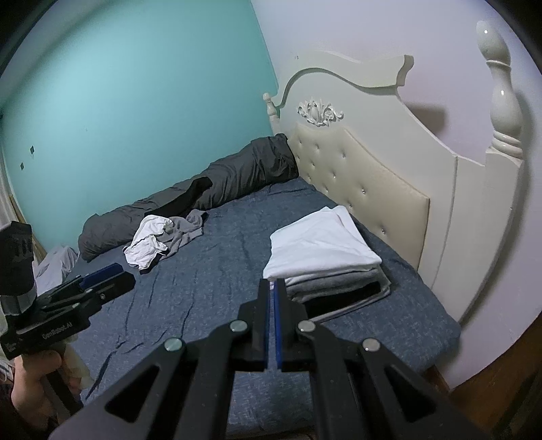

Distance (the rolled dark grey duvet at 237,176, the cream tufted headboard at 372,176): 84.1 cm
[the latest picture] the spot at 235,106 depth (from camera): 125.5 cm
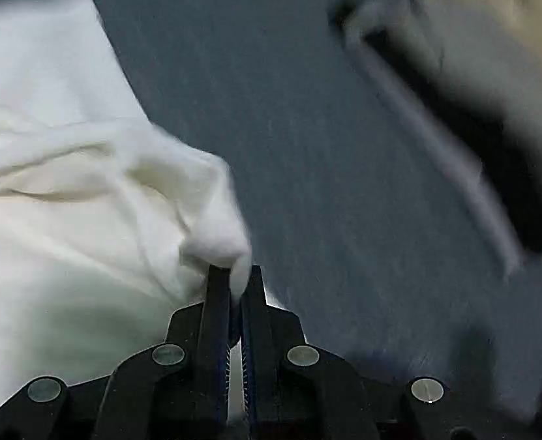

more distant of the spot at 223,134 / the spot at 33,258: the spot at 223,134
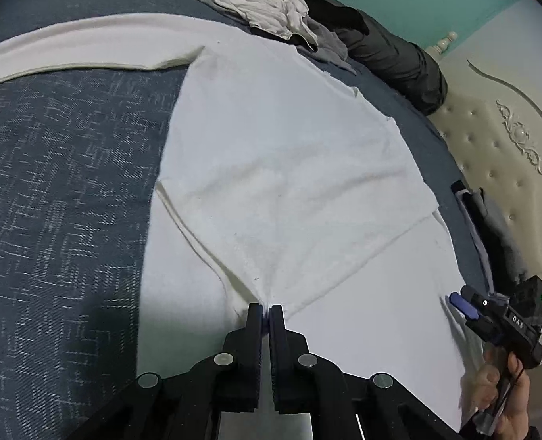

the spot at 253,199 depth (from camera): 16.7 cm
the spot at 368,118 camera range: 40.8 cm
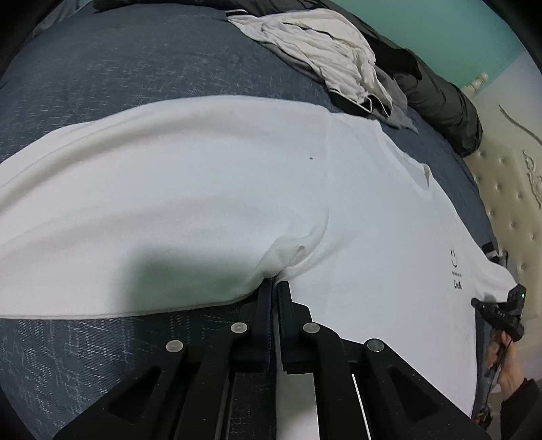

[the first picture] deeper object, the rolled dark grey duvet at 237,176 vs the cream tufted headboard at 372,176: the rolled dark grey duvet
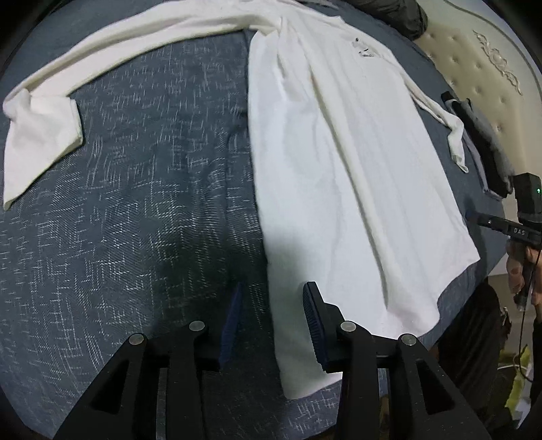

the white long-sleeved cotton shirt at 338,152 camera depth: 17.6 cm
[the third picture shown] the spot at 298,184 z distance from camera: 19.8 cm
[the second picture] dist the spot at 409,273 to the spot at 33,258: 25.9 cm
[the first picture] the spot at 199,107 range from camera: 119.9 cm
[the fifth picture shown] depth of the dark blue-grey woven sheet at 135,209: 11.5 cm
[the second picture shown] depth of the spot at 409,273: 30.3 cm
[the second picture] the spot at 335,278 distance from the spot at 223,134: 13.2 cm
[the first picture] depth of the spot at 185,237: 102.9 cm
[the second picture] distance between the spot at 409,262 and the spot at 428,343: 6.7 cm
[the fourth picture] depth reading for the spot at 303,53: 26.9 cm
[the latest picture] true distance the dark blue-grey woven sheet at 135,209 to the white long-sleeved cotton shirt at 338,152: 17.2 cm
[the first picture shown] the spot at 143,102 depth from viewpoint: 106.2 cm
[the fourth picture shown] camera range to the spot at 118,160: 10.2 cm
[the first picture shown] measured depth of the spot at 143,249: 96.5 cm
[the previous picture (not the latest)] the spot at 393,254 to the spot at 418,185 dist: 19.9 cm
